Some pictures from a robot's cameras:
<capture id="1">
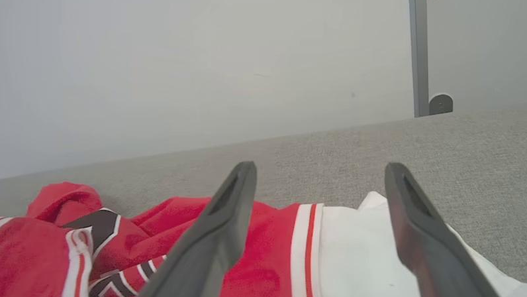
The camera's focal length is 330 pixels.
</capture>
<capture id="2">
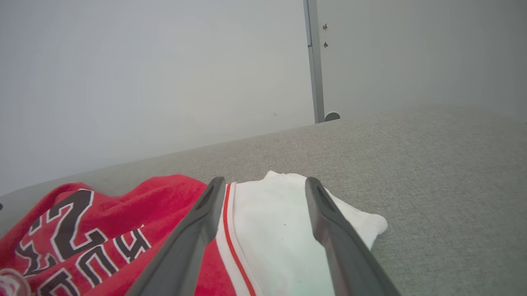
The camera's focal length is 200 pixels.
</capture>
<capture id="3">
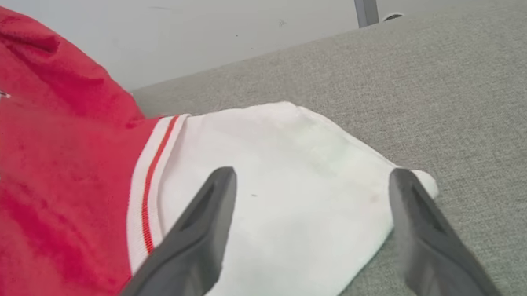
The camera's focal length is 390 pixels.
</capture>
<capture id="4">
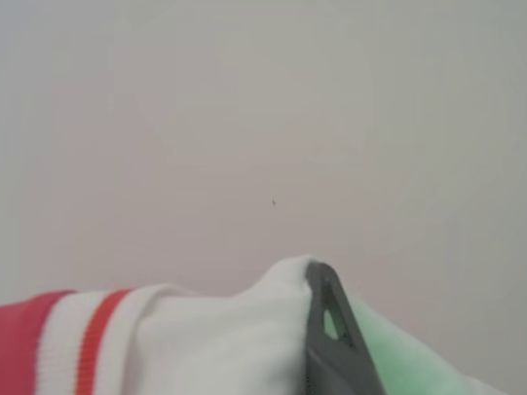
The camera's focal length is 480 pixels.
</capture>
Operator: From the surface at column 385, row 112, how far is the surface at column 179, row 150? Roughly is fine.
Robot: 145 millimeters
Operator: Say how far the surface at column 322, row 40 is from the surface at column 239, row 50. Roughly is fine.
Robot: 56 millimeters
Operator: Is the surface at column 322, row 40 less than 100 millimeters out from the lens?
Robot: no
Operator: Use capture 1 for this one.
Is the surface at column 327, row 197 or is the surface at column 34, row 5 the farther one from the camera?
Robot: the surface at column 34, row 5
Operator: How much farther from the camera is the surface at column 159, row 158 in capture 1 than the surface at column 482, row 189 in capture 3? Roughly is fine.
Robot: 297 millimeters
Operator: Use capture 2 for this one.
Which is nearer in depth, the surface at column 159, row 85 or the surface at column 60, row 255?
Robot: the surface at column 60, row 255
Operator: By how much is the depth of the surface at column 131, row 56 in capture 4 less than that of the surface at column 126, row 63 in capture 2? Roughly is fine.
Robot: 135 millimeters
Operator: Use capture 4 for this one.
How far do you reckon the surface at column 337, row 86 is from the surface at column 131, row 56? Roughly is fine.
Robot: 143 millimeters
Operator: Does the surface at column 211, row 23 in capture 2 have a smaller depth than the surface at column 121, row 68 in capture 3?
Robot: yes
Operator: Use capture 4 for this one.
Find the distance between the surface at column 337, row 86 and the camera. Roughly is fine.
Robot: 322 millimeters
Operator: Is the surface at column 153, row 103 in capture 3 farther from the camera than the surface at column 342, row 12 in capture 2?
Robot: no
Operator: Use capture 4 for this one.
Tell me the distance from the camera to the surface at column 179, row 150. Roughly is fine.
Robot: 344 millimeters
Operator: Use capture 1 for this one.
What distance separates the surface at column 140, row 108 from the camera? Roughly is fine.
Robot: 637 millimeters
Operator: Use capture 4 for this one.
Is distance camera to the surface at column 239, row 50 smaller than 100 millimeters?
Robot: no
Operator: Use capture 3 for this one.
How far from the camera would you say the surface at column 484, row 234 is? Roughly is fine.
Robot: 146 millimeters
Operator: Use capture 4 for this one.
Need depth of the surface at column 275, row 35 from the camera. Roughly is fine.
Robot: 322 millimeters
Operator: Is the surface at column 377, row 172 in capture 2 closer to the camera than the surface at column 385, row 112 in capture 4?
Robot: yes
